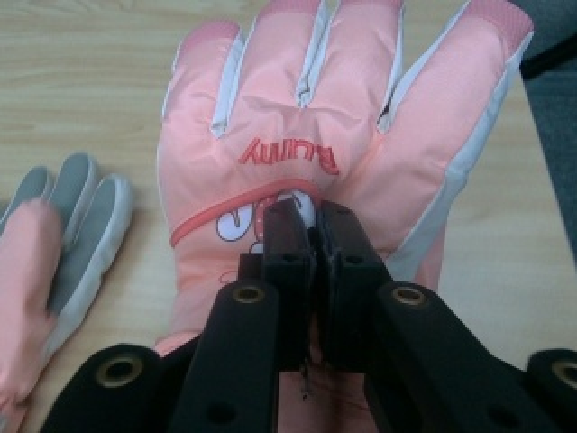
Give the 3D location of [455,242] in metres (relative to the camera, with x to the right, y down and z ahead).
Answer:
(0.100, 0.016, 0.243)

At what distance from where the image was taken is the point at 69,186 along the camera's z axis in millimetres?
244

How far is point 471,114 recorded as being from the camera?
0.381 feet

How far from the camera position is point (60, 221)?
0.214m

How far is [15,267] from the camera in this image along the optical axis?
7.46 inches

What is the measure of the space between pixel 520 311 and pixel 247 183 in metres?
0.177

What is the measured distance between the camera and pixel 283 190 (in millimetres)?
127

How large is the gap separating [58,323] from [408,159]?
193 millimetres

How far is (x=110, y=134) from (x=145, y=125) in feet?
0.092

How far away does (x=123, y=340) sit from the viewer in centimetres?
22.0

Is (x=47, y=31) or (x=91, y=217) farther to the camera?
(x=47, y=31)

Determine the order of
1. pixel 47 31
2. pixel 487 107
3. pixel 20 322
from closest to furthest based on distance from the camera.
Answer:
pixel 487 107
pixel 20 322
pixel 47 31

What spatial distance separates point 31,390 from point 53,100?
0.248 metres

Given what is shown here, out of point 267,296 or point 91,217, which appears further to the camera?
point 91,217

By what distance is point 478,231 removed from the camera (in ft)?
0.805

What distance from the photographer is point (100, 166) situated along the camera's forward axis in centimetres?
28.8

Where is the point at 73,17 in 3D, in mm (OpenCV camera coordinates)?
(-226, -209, 394)

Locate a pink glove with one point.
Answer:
(336,118)
